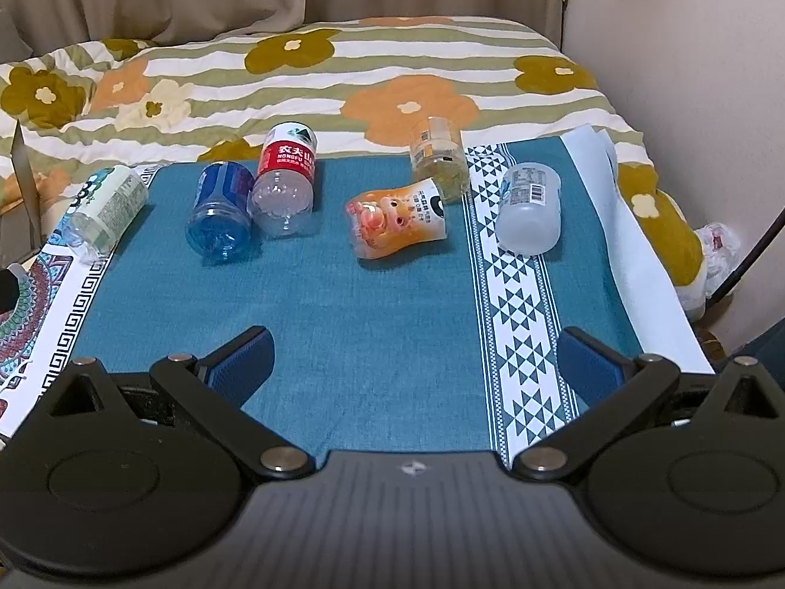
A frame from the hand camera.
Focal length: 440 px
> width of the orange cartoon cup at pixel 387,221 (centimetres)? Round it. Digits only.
5
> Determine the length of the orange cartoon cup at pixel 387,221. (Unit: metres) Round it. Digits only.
0.08
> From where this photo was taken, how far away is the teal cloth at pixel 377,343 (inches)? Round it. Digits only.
14
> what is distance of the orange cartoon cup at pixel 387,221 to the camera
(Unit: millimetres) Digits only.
374
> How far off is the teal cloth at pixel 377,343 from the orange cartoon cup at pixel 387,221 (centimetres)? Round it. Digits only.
10
